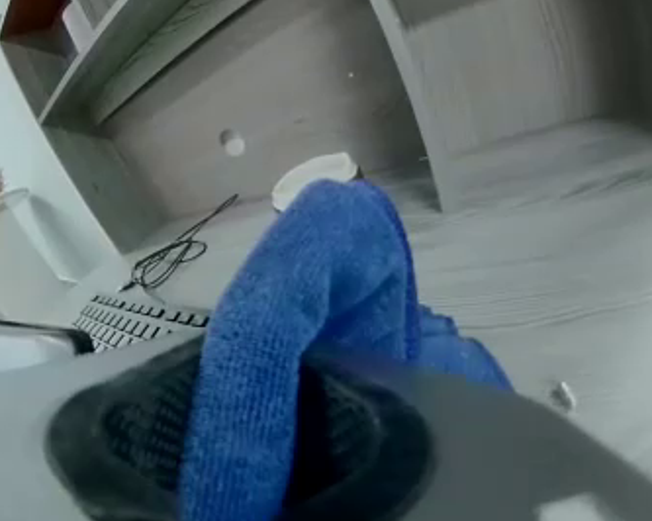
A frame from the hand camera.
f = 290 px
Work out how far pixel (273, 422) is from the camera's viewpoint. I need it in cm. It's about 8.1 cm away.
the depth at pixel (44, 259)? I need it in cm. The camera is 88.8 cm from pixel (44, 259).
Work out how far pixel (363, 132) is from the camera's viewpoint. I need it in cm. Roughly 37.6 cm.
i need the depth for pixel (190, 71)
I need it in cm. Close to 36.5 cm.
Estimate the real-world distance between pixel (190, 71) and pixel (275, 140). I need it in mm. My estimate is 181 mm.
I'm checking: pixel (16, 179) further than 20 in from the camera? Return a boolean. True
